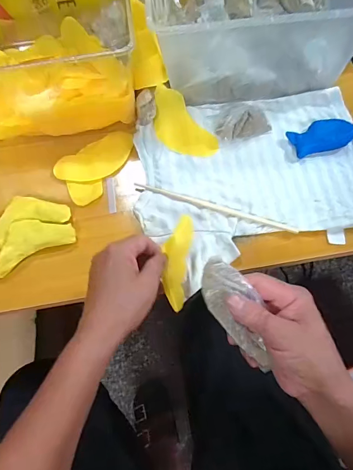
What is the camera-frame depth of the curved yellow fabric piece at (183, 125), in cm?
52.0
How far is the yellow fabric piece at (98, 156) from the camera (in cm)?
50.5
